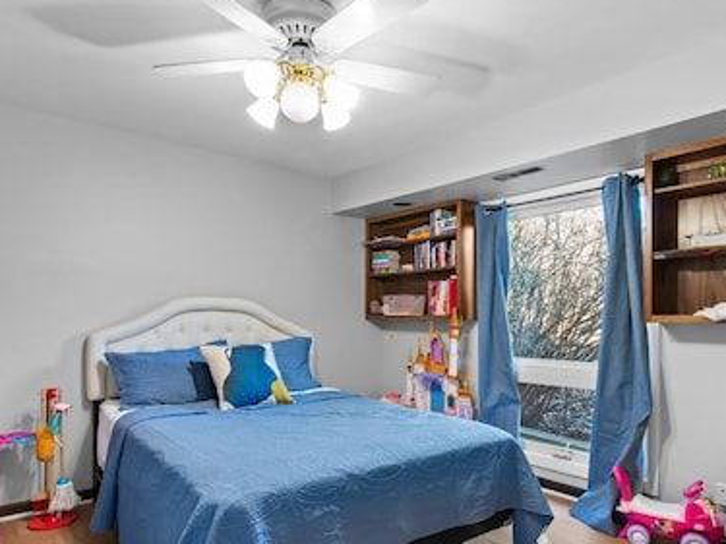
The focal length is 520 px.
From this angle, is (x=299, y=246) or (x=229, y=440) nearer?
(x=229, y=440)

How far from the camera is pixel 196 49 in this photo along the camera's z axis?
7.89 ft

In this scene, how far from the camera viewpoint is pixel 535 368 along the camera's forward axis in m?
3.63

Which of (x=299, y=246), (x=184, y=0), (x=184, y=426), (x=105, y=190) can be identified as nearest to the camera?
(x=184, y=0)

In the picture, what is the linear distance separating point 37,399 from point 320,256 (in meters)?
2.29

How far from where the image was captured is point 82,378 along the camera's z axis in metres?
3.18

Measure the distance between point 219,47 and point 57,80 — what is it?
3.21 feet

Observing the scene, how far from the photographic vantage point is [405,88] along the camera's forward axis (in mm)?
2243

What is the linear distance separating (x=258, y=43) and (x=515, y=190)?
205 centimetres

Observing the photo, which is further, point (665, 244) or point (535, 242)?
point (535, 242)

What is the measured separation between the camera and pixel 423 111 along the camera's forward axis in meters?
3.07

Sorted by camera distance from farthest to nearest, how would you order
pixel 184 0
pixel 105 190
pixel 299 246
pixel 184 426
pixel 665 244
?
pixel 299 246
pixel 105 190
pixel 665 244
pixel 184 426
pixel 184 0

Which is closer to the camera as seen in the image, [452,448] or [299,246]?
[452,448]

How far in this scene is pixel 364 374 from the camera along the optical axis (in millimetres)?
4599

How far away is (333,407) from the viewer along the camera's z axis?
9.71 feet

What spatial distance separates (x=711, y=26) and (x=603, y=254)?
152cm

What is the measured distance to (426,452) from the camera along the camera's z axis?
208cm

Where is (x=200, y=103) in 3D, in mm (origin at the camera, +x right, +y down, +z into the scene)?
(-903, -916, 2993)

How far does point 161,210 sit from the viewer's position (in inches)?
141

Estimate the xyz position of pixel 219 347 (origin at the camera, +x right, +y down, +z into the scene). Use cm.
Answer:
(-89, 49, 321)

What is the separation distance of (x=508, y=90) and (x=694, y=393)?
75.1 inches

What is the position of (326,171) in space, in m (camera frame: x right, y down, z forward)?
(-0.30, -0.79, 4.33)

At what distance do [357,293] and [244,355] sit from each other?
65.3 inches
